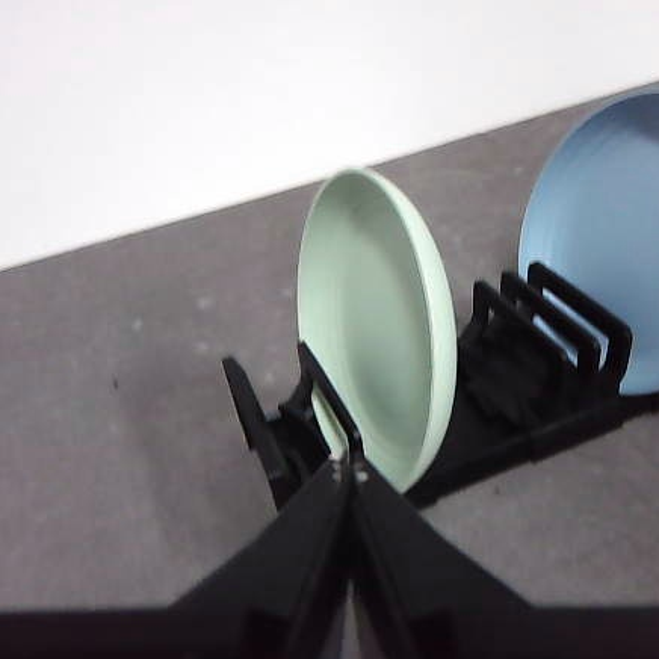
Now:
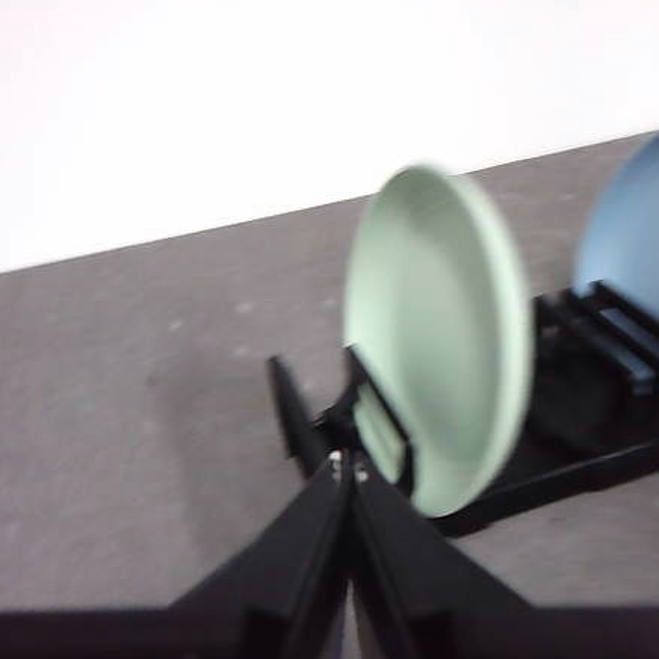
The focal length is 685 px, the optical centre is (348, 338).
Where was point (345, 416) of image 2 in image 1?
[301, 407]
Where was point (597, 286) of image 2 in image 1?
[533, 269]
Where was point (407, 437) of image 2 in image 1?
[350, 427]
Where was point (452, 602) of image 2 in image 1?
on the gripper
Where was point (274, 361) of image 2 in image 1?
[230, 360]
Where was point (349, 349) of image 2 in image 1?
[300, 345]
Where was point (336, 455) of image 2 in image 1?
on the gripper
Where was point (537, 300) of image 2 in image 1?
[478, 284]
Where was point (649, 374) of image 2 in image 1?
[579, 352]
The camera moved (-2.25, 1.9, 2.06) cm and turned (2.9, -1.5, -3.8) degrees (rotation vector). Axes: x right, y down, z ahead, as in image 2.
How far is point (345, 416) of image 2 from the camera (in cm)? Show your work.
Match in image 1: (301, 407)
Lens distortion: small
Without the rotation = (301, 407) rotated by (-2.9, 1.5, 3.8) degrees = (313, 439)
Parallax in x = 313 - 345 = -32 px
Pixels from centre = 313 - 348 = -35 px
Depth = (focal length · move right - pixels from centre · move ahead) / parallax = (685 · (-2.25) - (-35) · 2.06) / (-32) = (-1541.25 - (-72.1)) / (-32) = -1469.15 / (-32) = 45.9 cm
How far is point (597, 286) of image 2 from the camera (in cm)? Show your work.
Match in image 1: (533, 269)
Lens distortion: small
Without the rotation = (533, 269) rotated by (-2.9, 1.5, 3.8) degrees = (555, 317)
Parallax in x = 555 - 597 = -42 px
Pixels from centre = 555 - 348 = 207 px
Depth = (focal length · move right - pixels from centre · move ahead) / parallax = (685 · (-2.25) - 207 · 2.06) / (-42) = (-1541.25 - 426.42) / (-42) = -1967.67 / (-42) = 46.8 cm
